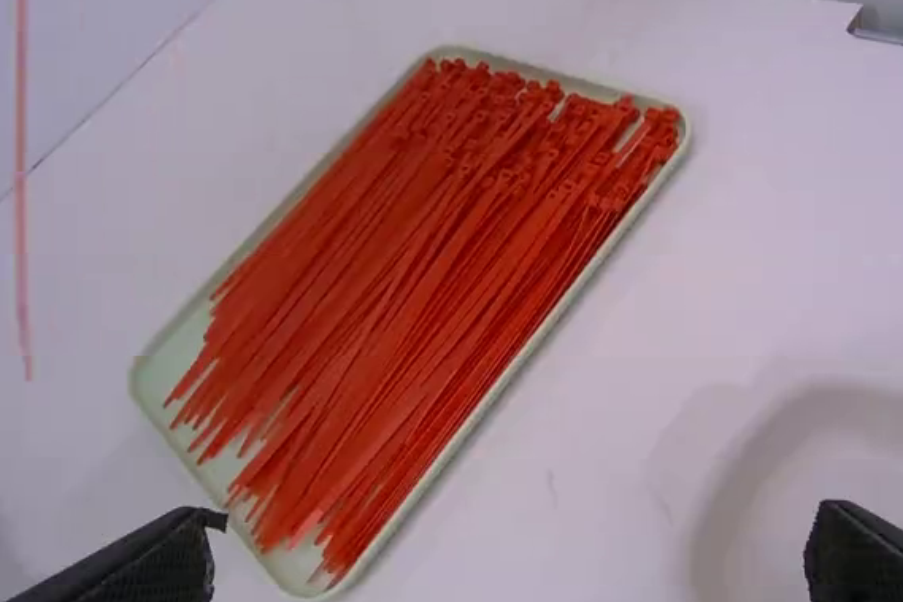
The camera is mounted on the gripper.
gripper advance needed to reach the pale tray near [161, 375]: 31.6cm.
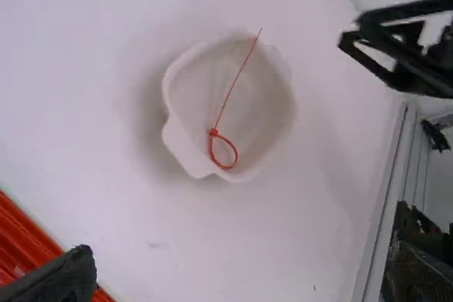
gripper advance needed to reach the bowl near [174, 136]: 17.3cm.
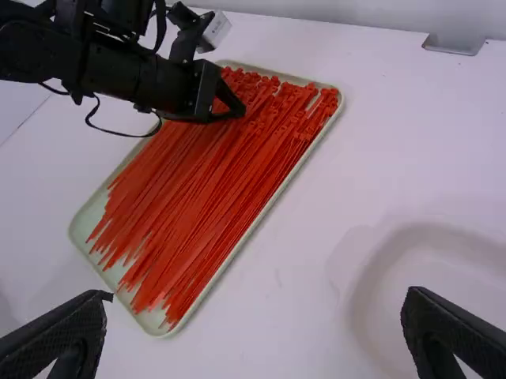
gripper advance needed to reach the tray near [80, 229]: 31.6cm.
